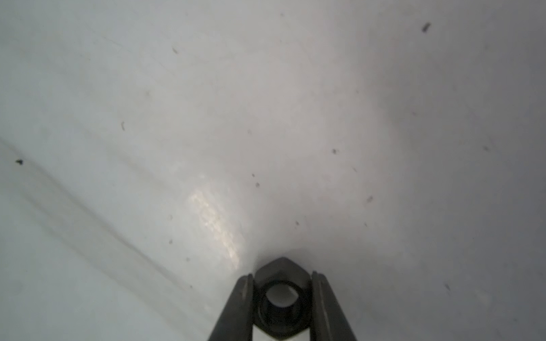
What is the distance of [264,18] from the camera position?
95 millimetres

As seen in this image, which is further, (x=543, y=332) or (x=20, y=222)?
(x=20, y=222)

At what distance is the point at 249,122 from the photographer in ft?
0.323

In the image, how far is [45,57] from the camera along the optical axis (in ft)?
0.356

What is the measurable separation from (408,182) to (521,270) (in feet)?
0.180

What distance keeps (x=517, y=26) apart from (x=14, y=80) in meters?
0.221

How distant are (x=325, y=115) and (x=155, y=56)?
0.079 m

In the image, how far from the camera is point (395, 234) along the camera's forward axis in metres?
0.094

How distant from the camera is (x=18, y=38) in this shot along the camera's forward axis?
110mm

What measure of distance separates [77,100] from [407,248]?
159 mm

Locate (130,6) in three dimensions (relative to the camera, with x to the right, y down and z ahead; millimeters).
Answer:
(-64, -69, 102)

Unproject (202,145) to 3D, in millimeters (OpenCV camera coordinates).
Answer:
(-31, -10, 102)

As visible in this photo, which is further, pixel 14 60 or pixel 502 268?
pixel 14 60

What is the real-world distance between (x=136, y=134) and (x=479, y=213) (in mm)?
149

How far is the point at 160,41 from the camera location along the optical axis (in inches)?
3.99

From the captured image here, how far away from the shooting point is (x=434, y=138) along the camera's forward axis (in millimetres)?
89

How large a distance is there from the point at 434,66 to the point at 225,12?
3.57 inches

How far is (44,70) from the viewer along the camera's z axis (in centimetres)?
10.9

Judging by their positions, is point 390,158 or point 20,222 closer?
point 390,158

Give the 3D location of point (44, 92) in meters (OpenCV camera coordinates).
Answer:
(-0.106, -0.034, 0.110)

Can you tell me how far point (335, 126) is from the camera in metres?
0.094
